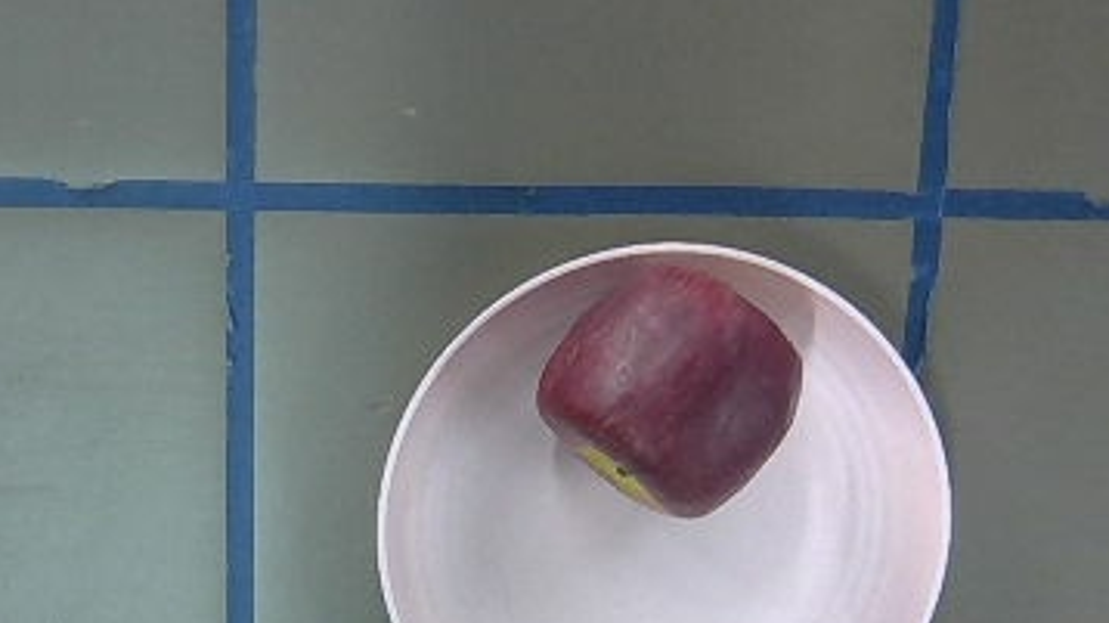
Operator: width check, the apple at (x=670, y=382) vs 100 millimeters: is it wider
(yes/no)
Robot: No.
